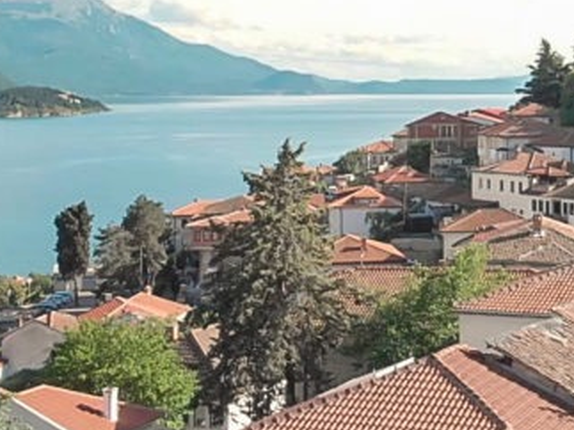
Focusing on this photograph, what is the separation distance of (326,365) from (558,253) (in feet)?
34.1

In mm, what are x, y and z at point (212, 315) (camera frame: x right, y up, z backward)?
(-2521, -3533, -44615)

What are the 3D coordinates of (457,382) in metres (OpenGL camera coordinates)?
(2.77, -2.73, -19.60)

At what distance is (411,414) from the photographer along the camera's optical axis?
1930 centimetres

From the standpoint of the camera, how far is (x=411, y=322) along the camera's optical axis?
1412 inches

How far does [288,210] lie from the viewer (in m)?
39.5

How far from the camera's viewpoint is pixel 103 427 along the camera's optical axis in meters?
39.8

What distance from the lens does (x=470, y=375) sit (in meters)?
20.1

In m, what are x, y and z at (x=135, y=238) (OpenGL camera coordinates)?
(-9.61, -1.46, -82.65)

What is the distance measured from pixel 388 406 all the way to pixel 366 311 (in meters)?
21.9

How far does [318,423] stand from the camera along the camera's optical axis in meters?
19.6

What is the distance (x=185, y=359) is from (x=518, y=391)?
32.3 metres

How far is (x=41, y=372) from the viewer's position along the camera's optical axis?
50.5 metres

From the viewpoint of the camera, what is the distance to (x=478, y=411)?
1877 cm

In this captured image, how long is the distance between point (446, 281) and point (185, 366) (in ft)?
55.8

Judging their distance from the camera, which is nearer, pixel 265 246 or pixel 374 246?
pixel 265 246

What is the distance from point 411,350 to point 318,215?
7.66 meters

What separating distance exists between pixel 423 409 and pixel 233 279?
20688 millimetres

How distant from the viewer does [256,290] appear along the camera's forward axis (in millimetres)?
38623
